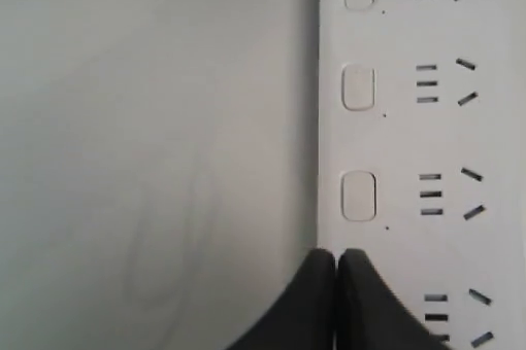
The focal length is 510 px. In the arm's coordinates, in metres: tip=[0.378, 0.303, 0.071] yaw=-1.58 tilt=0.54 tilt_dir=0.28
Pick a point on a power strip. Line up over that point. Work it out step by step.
Power strip: at (418, 180)
Spot straight below the gripper: (363, 287)
Gap right in the image ≈ 0.021 m
Gap up in the image ≈ 0.038 m
Image right, in the arm's axes = (cos(yaw), sin(yaw)) = (cos(-1.58), sin(-1.58)) = (-0.009, -1.000)
Image up, in the arm's axes = (-sin(yaw), cos(yaw)) = (1.000, -0.009)
Move = gap right · image right + gap up · image up = 0.021 · (-0.009, -1.000) + 0.038 · (1.000, -0.009) = (0.038, -0.021) m
Goal = tip + move = (0.378, 0.303) + (0.038, -0.021) = (0.416, 0.282) m
Length of the move = √(0.038² + (-0.021)²) = 0.043 m
Lined up already (within 0.02 m)? 0.043 ≥ 0.02, so no
